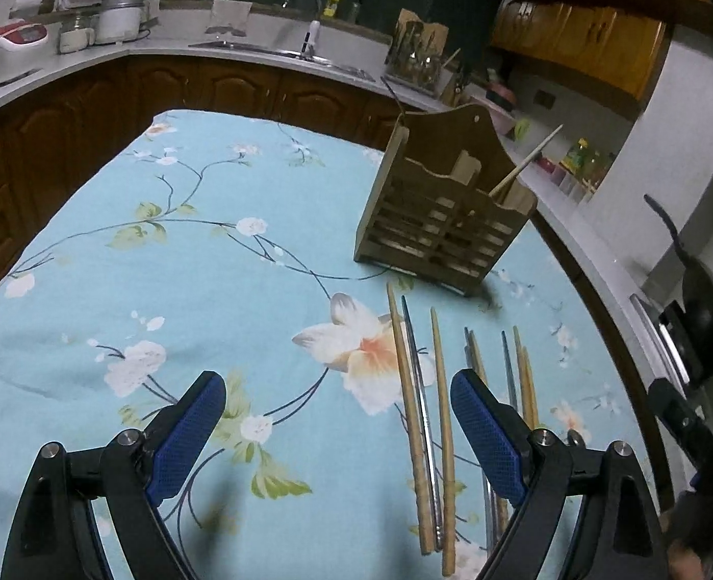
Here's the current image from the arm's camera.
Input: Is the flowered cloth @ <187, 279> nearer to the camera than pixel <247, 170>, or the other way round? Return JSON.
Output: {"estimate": "flowered cloth @ <187, 279>"}
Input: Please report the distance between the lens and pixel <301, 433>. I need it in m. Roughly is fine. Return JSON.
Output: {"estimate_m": 0.18}
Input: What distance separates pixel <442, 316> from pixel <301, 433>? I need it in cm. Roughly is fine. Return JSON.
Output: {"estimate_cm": 18}
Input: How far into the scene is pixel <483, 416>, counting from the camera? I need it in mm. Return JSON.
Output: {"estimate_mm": 86}
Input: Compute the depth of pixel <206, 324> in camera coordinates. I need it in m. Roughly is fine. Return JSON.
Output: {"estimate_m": 0.21}
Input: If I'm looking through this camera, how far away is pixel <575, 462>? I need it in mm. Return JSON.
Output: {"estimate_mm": 61}
